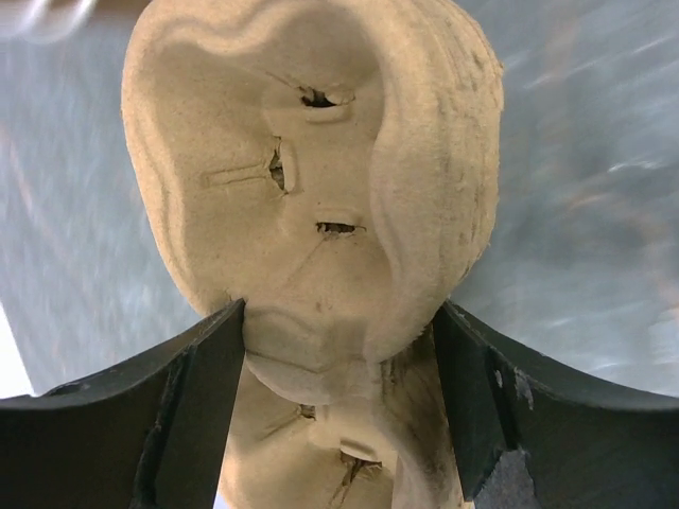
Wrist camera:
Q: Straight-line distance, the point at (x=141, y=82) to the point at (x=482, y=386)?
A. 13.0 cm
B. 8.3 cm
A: A.
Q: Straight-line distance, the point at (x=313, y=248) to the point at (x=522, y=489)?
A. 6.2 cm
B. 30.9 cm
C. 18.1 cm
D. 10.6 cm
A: D.
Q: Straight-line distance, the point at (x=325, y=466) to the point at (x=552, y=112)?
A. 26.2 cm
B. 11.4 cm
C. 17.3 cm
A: C.
